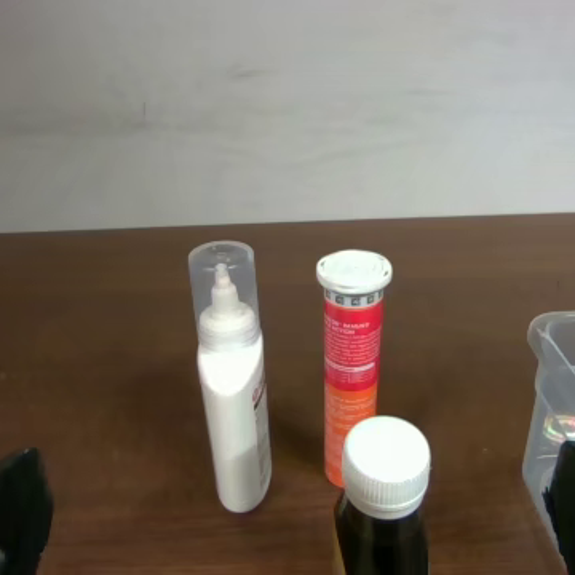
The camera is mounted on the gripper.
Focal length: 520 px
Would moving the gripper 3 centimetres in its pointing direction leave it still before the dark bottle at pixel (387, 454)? yes
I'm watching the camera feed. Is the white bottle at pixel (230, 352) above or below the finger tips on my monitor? In the picture, the white bottle at pixel (230, 352) is above the finger tips.
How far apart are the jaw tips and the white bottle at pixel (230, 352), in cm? From the end effector fingertips to the white bottle at pixel (230, 352) it is 15.2 centimetres.
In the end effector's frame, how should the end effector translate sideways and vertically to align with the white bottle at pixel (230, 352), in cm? To line the gripper up with the white bottle at pixel (230, 352) in its own frame, it should move 3.4 centimetres left and 6.1 centimetres down.
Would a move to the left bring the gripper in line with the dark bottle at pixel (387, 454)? no
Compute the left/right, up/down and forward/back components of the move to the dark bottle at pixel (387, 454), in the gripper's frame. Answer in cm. In the gripper's frame, the offset from the fingertips to the dark bottle at pixel (387, 454) is 2.9 centimetres right, 5.5 centimetres down and 6.2 centimetres forward.
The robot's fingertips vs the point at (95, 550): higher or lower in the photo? In the photo, the robot's fingertips appear higher than the point at (95, 550).
